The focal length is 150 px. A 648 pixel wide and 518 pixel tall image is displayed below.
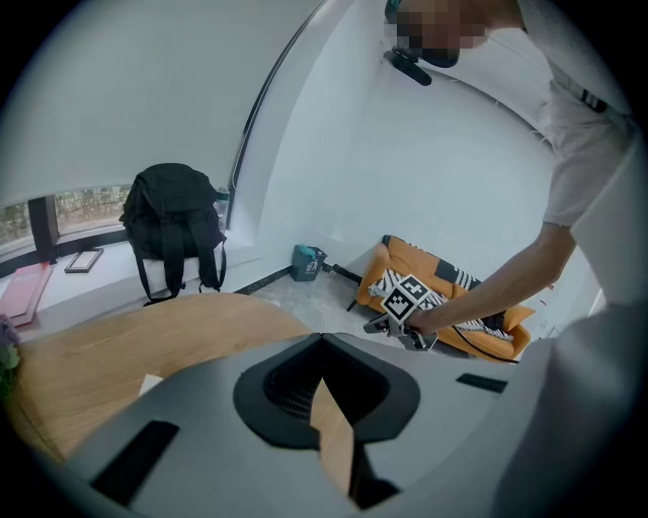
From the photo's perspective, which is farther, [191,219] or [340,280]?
[340,280]

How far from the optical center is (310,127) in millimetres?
702

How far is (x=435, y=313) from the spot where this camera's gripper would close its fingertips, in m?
0.273

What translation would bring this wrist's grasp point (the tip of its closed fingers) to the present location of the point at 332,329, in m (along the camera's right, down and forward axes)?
(0.079, 0.385, 0.845)

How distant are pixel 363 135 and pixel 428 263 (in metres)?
1.419

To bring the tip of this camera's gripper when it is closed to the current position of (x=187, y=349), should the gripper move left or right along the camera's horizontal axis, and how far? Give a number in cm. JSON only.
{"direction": "left", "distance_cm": 22.4}

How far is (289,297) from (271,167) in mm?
848

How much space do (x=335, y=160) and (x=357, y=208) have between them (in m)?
0.535

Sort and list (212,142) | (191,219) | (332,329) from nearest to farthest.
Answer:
1. (191,219)
2. (212,142)
3. (332,329)

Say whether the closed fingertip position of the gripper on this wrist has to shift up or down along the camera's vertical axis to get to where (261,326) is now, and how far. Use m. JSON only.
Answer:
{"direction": "down", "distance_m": 0.079}

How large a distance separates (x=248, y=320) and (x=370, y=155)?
1698mm

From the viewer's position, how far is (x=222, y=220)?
2.262ft

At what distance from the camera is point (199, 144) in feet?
1.511

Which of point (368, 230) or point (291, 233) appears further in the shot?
point (368, 230)

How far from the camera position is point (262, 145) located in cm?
63.7

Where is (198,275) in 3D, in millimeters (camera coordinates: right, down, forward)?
(-497, 53, 536)

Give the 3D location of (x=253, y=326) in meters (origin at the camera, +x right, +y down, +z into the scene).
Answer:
(-0.135, 0.131, 0.287)

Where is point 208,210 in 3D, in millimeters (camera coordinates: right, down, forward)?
(-452, -212, 524)

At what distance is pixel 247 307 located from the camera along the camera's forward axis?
326mm

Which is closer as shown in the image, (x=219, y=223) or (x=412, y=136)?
(x=219, y=223)

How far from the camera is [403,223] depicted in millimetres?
1375

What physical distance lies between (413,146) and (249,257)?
1.729 m

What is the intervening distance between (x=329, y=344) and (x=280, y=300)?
1.010 m

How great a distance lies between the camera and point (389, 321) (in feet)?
1.004

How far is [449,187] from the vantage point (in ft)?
3.665

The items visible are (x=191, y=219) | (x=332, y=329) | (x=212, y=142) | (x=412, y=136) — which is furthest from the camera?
(x=412, y=136)

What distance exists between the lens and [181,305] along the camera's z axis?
249mm
